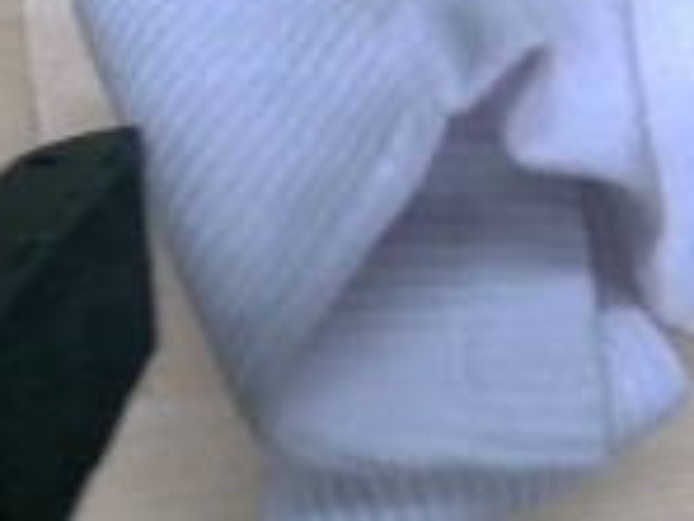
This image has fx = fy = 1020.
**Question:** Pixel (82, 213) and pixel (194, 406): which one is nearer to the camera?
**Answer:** pixel (82, 213)

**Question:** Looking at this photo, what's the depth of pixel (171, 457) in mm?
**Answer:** 191 millimeters

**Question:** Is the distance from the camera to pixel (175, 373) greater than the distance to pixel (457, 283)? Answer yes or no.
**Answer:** yes

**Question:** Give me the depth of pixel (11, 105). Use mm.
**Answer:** 198 millimeters

